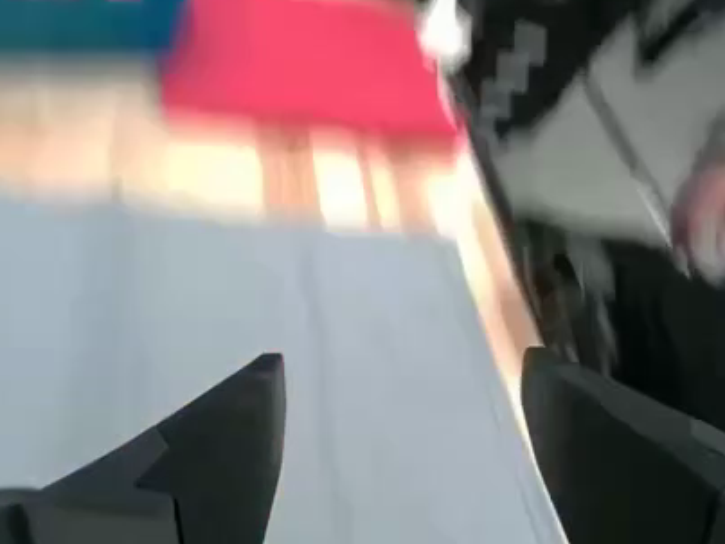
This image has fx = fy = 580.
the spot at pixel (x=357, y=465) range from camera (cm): 29.4
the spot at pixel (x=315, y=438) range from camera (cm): 29.5
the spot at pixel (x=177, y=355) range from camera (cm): 29.6
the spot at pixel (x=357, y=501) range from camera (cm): 28.2
